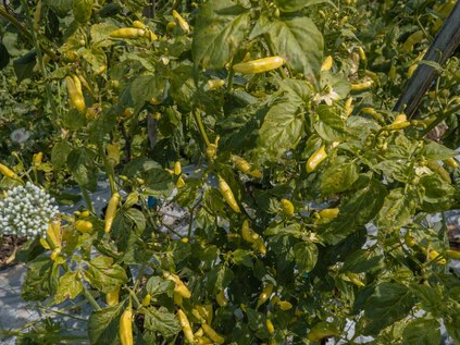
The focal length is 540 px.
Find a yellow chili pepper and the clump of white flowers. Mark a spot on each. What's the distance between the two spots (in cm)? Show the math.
Yellow chili pepper: at (259, 65), depth ≈ 49.7 cm
Clump of white flowers: at (26, 211), depth ≈ 58.1 cm
Difference in the image plane ≈ 27.7 cm
Depth difference = 58.1 - 49.7 = 8.4 cm
Total distance = sqrt(difference in the image plane^2 + depth difference^2) = sqrt(27.7^2 + 8.4^2) = 28.9 cm
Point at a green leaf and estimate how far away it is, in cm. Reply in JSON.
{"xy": [219, 33], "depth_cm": 41.9}
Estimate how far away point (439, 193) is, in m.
0.52
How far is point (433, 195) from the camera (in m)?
0.52
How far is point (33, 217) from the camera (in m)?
0.59
